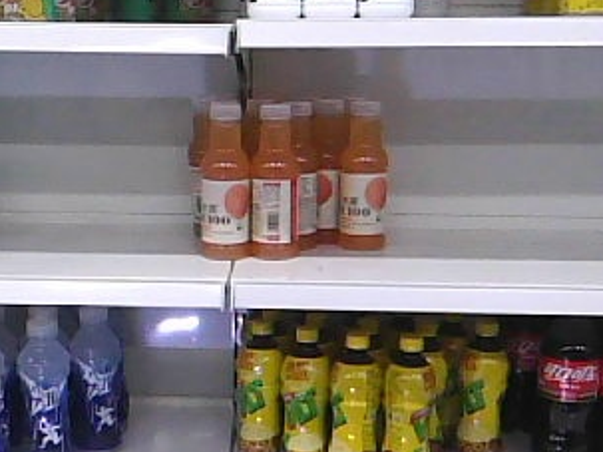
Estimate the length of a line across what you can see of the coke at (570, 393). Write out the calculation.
Actual span ≈ 7.3 cm
Opposite edges: (538, 390), (595, 396)
Span in the image = √((595 − 538)² + (396 − 390)²) = 57 px
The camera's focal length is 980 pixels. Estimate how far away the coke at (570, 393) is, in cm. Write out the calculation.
Distance = focal length × actual span ÷ span in the image = 980 × 7.3 ÷ 57 = 125.5 cm
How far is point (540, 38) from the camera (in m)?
1.040
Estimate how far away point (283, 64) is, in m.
1.430
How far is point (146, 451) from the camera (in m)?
1.419
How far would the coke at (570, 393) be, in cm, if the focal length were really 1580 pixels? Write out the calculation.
Distance = focal length × actual span ÷ span in the image = 1580 × 7.3 ÷ 57 = 202.4 cm
